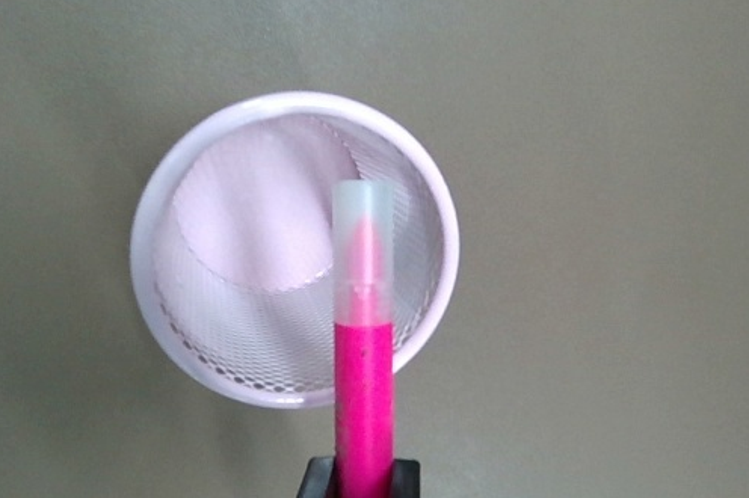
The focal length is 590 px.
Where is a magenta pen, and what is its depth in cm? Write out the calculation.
Pixel: (363, 202)
Edges: (336, 412), (394, 411)
Size in the image = √((394 − 336)² + (412 − 411)²) = 58 px
Actual size ≈ 1.5 cm
Depth = focal length × actual size / size in the image = 590 × 1.5 / 58 = 15.3 cm
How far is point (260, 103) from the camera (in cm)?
14.2
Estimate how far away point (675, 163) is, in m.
0.314
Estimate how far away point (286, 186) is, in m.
0.243
